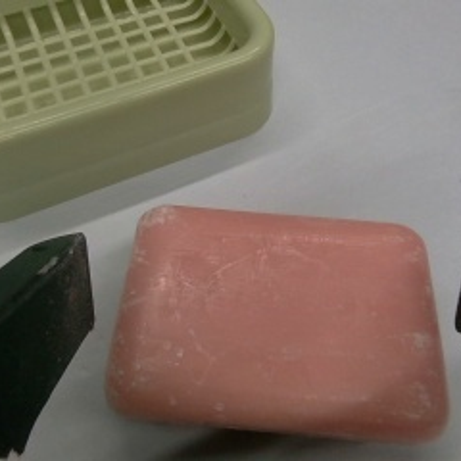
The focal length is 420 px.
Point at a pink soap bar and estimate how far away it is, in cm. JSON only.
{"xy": [275, 333], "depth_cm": 9.2}
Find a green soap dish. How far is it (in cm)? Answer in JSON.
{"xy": [33, 77], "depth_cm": 14.9}
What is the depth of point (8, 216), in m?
0.14
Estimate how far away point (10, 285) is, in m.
0.07
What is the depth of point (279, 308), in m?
0.09
